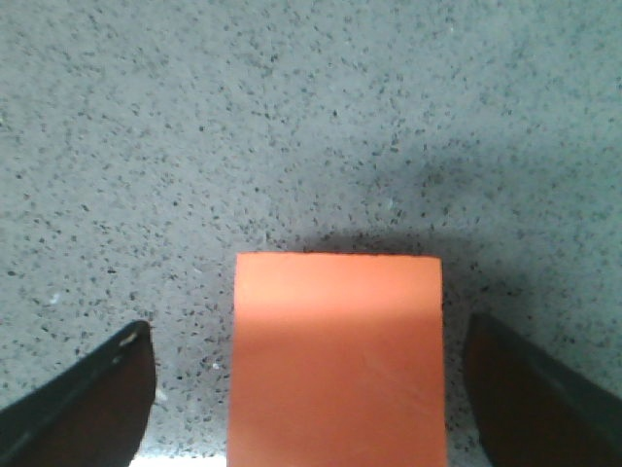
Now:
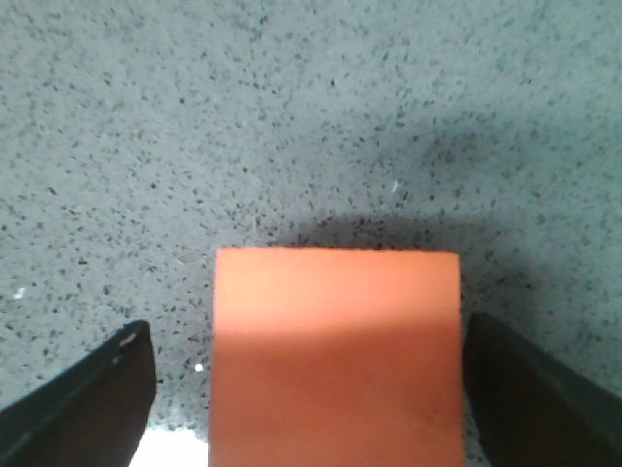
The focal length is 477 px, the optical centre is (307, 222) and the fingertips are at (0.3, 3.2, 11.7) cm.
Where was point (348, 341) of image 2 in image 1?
[347, 330]
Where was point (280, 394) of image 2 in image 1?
[289, 375]
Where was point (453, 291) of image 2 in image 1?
[437, 288]
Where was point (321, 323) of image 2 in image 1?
[324, 315]
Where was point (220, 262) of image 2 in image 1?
[239, 263]
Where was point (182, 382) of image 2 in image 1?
[198, 379]
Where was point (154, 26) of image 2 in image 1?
[177, 63]
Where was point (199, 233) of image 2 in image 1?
[215, 246]
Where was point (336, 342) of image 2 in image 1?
[337, 331]
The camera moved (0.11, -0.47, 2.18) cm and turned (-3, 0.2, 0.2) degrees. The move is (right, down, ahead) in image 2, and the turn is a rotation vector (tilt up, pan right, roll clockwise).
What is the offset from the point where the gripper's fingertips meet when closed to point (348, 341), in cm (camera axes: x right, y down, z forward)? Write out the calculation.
In image 1: (347, 330)
Lens distortion: small
Without the rotation = (347, 330) rotated by (3, -0.2, -0.2) degrees = (345, 304)
Disparity in y = 304 - 341 = -37 px
Pixels from centre = 304 - 222 = 82 px
Depth = (focal length * move down - pixels from centre * move ahead) / disparity = (477 * (-0.47) - 82 * 2.18) / (-37) = (-224.19 - 178.76) / (-37) = -402.95 / (-37) = 10.9 cm
Right of the camera = (x - centre x) * depth / focal length = (348 - 307) * 10.9 / 477 = 0.9 cm
Down from the camera = (y - centre y) * depth / focal length = (341 - 222) * 10.9 / 477 = 2.7 cm
Offset = (right, down, depth) - fingertips = (0.9, 2.7, 10.9) - (0.3, 3.2, 11.7) = (0.6, -0.5, -0.8) cm
Between the fingers? yes
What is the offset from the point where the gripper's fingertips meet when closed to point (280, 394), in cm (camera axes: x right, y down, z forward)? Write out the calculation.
In image 1: (289, 375)
Lens distortion: small
Without the rotation = (289, 375) rotated by (3, -0.2, -0.2) degrees = (288, 348)
Disparity in y = 348 - 394 = -46 px
Pixels from centre = 348 - 222 = 126 px
Depth = (focal length * move down - pixels from centre * move ahead) / disparity = (477 * (-0.47) - 126 * 2.18) / (-46) = (-224.19 - 274.68) / (-46) = -498.87 / (-46) = 10.8 cm
Right of the camera = (x - centre x) * depth / focal length = (280 - 307) * 10.8 / 477 = -0.6 cm
Down from the camera = (y - centre y) * depth / focal length = (394 - 222) * 10.8 / 477 = 3.9 cm
Offset = (right, down, depth) - fingertips = (-0.6, 3.9, 10.8) - (0.3, 3.2, 11.7) = (-0.9, 0.7, -0.9) cm
Between the fingers? yes
